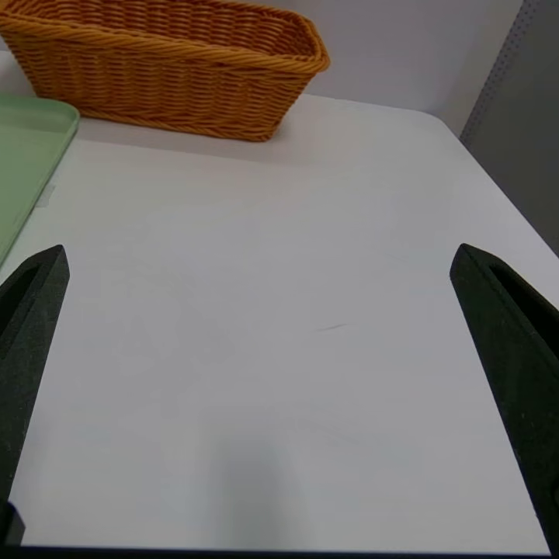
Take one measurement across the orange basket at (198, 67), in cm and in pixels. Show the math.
True span ≈ 25.3 cm
Edge pixels: (0, 35), (308, 81)
Apparent span = sqrt((308 - 0)^2 + (81 - 35)^2) = 311 px
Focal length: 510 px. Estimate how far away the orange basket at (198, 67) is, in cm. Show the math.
Depth = focal length * true span / apparent span = 510 * 25.3 / 311 = 41.5 cm
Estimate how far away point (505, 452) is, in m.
0.246
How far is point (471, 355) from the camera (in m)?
0.295
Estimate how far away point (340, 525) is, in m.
0.206
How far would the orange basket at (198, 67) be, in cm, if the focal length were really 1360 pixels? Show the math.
Depth = focal length * true span / apparent span = 1360 * 25.3 / 311 = 110.6 cm
